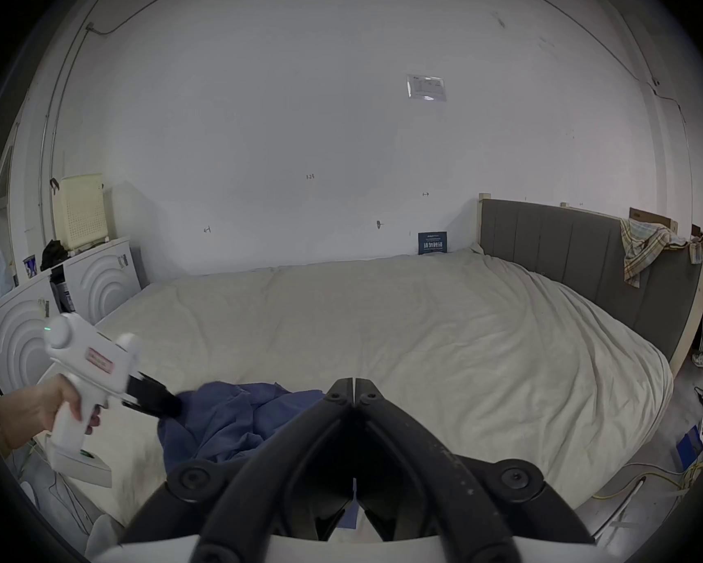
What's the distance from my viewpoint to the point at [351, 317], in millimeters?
The camera is 633 millimeters from the point at [351, 317].
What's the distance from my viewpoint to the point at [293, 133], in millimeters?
The camera is 1014 millimeters from the point at [293, 133].
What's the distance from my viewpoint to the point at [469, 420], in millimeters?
The camera is 297 millimeters from the point at [469, 420].
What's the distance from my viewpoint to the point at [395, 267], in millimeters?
The camera is 1019 millimeters from the point at [395, 267].
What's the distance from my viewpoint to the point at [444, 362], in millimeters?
The camera is 432 millimeters from the point at [444, 362].
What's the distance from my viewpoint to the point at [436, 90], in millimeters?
The camera is 945 millimeters from the point at [436, 90].
